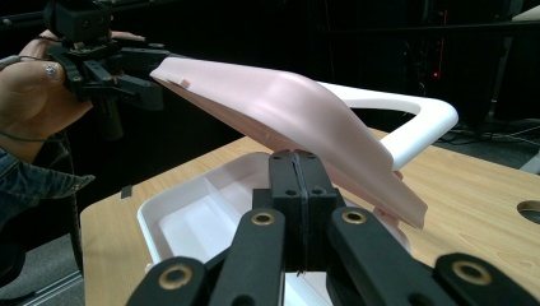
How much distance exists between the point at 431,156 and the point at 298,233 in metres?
0.507

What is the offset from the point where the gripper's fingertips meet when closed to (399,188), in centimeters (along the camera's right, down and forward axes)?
(7.4, 1.6, 6.4)

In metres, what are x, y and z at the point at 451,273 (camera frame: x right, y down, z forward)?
(0.034, 0.023, 0.051)

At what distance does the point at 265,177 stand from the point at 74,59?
22.7 centimetres

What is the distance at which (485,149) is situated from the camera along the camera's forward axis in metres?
1.589

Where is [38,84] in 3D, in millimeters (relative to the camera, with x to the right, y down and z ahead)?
(-214, -63, 255)

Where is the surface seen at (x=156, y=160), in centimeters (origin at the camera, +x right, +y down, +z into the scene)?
(-46.3, 3.0, 112.8)

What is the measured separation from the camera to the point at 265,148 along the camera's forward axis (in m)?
0.639

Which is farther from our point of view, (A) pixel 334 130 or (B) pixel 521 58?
(B) pixel 521 58

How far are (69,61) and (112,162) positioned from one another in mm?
894

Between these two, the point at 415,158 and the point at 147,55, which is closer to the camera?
the point at 147,55

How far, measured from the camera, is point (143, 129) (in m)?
1.066

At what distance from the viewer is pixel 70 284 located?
4.088 ft

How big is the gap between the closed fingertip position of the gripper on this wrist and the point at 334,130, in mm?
25

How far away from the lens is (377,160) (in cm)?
15.3

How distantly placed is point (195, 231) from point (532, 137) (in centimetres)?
204.2

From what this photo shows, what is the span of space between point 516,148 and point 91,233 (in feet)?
6.597

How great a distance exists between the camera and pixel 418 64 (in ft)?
6.016

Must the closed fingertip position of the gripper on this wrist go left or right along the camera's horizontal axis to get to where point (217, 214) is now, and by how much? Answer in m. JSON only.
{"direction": "left", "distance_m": 0.064}

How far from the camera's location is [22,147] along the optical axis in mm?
289

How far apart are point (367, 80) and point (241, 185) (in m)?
1.631

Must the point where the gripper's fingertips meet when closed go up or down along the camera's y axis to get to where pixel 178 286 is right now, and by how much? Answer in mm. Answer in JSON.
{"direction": "down", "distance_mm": 18}

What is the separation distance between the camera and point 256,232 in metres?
0.064

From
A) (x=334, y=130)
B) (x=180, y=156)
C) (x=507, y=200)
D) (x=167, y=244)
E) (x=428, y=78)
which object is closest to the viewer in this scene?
(x=334, y=130)

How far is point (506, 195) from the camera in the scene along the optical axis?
1.262 ft

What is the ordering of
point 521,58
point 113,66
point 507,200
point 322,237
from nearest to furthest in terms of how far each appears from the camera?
point 322,237 → point 113,66 → point 507,200 → point 521,58
